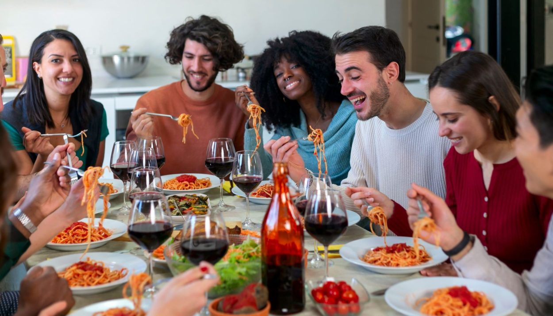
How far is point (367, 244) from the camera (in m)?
1.65
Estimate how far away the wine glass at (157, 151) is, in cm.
245.3
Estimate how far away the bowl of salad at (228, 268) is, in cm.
138.4
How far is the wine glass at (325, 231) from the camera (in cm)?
144.6
